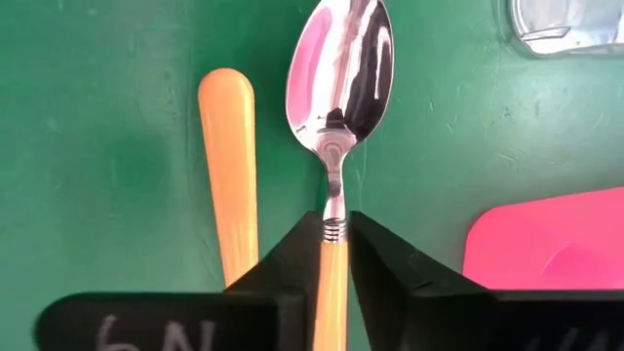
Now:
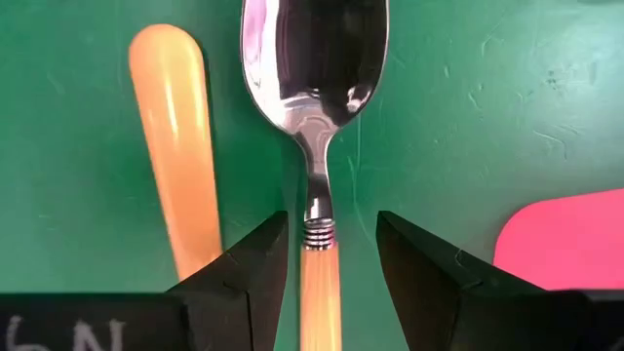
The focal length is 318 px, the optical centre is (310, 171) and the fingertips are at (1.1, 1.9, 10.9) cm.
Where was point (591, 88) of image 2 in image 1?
[535, 121]
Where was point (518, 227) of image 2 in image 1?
[484, 226]
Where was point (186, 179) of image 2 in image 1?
[238, 187]
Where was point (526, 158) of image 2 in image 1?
[488, 172]
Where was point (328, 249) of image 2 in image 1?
[339, 243]
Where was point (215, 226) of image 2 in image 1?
[254, 225]
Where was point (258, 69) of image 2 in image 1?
[297, 104]
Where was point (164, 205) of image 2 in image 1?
[216, 209]
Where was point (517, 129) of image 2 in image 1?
[482, 150]
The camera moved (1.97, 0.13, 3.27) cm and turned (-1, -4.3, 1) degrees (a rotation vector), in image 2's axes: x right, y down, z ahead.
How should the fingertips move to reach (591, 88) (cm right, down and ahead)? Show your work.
In image 1: (535, 121)
Lens distortion: small
Without the rotation = (535, 121) rotated by (1, 4.3, -1) degrees = (573, 108)
Disparity in y = 108 - 88 = 20 px
Pixels from centre = 108 - 171 = -63 px
Depth = (focal length × move down - pixels from centre × move ahead) / disparity = (318 × 0.13 - (-63) × 3.27) / 20 = (41.34 - (-206.01)) / 20 = 247.35 / 20 = 12.4 cm
Right of the camera ≈ 11.2 cm
Down from the camera ≈ -3.3 cm
From the fingertips = (right, down, depth) - fingertips = (11.2, -3.3, 12.4) - (1.1, 1.9, 10.9) = (10.1, -5.2, 1.5) cm
Would closing now pinch that exact spot? no
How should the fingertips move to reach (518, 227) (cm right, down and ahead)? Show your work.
In image 1: (484, 226)
Lens distortion: small
Without the rotation = (484, 226) rotated by (1, 4.3, -1) degrees = (517, 219)
Disparity in y = 219 - 227 = -8 px, too small to triangulate
Depth by eye ≈ 13.3 cm
Right of the camera = (x - centre x) × depth / focal length = (518 - 310) × 13.3 / 318 = 8.7 cm
Down from the camera = (y - centre y) × depth / focal length = (227 - 171) × 13.3 / 318 = 2.3 cm
From the fingertips = (right, down, depth) - fingertips = (8.7, 2.3, 13.3) - (1.1, 1.9, 10.9) = (7.6, 0.4, 2.4) cm
Would closing now pinch that exact spot? no
